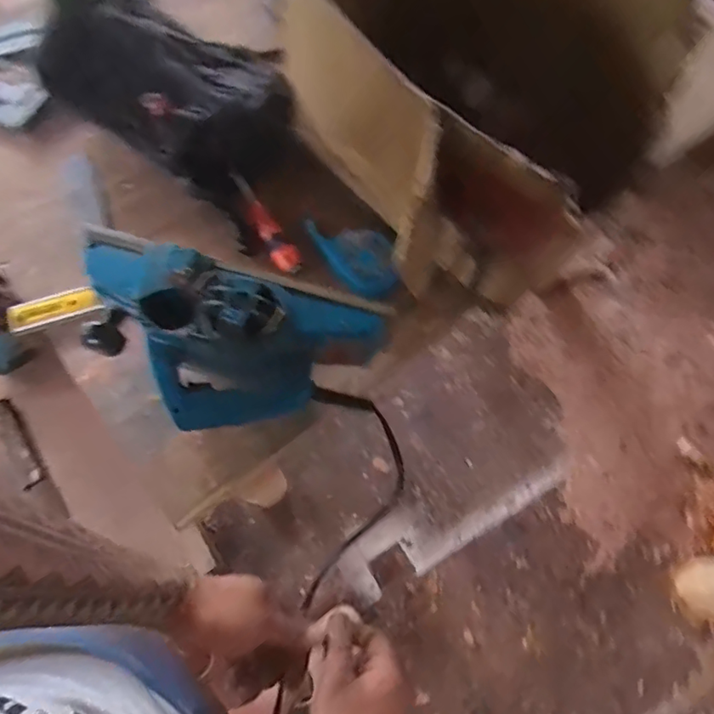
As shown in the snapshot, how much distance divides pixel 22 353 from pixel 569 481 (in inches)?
56.77

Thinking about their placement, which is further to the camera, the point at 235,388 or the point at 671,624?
the point at 671,624

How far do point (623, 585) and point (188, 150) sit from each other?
1.398 meters

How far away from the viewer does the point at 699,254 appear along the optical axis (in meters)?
1.760

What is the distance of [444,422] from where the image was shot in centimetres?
153.3

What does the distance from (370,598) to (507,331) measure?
0.844m

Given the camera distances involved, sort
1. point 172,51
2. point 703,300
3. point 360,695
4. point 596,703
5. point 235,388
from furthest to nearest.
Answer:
point 703,300 → point 596,703 → point 172,51 → point 235,388 → point 360,695

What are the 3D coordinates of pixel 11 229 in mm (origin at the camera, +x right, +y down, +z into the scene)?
(-469, -174, 740)

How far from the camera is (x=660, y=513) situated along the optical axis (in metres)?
1.487

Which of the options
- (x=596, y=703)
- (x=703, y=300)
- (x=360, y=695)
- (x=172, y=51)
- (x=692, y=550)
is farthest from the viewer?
(x=703, y=300)

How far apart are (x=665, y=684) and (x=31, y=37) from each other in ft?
6.344

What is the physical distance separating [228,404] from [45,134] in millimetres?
552

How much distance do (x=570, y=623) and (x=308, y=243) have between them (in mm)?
1156

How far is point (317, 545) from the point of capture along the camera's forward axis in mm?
1443

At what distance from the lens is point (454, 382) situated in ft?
5.101

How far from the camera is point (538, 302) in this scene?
1659mm

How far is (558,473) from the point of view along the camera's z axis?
150.6 cm

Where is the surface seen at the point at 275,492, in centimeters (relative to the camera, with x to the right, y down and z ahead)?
(-20.0, 33.5, 134.5)

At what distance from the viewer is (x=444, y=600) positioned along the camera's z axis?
1.403m

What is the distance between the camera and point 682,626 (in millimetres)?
1387

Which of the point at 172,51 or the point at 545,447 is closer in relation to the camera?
the point at 172,51

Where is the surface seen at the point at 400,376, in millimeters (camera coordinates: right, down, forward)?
(124, 56, 1539)

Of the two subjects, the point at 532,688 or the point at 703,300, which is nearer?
the point at 532,688
